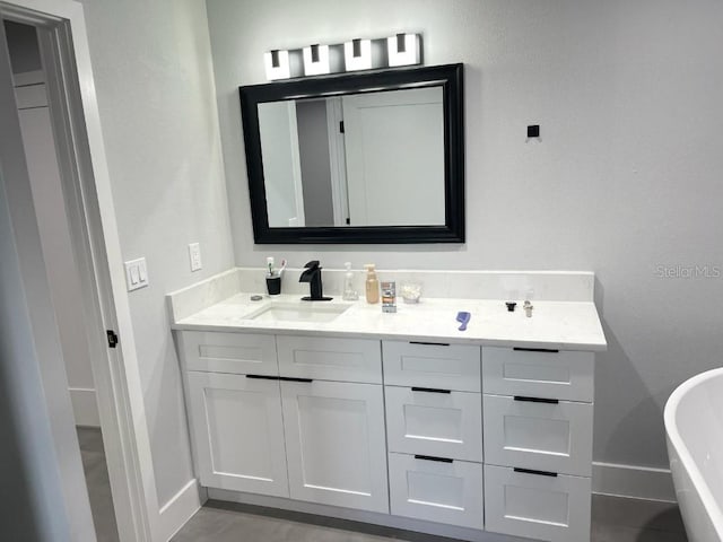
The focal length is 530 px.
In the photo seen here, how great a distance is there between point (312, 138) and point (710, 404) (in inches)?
78.0

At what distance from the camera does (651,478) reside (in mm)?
2373

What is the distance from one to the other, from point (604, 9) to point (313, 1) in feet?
4.04

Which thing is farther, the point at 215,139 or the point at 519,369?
the point at 215,139

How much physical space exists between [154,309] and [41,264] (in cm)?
174

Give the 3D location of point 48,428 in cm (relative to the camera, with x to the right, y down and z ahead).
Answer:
(-31, 16, 52)

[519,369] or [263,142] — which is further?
[263,142]

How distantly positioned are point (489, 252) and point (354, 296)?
0.67m

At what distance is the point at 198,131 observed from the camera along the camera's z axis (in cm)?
245

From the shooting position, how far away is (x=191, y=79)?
2.41m

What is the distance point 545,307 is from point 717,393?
0.68m

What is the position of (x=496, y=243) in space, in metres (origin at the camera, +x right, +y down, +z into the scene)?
(0.61, -0.12, 2.38)

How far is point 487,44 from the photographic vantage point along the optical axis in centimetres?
221

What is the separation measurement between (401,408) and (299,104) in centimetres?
147

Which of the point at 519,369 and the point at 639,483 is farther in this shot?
the point at 639,483

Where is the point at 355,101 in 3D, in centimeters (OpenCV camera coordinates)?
(-3, -78, 242)

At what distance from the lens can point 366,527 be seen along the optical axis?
89.7 inches

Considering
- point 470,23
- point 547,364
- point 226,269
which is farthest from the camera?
point 226,269

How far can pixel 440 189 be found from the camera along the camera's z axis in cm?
239

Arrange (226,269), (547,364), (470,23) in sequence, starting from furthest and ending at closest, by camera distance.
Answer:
(226,269) → (470,23) → (547,364)

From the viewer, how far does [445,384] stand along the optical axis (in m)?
2.00

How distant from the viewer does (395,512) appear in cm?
218

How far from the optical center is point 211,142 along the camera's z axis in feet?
8.41
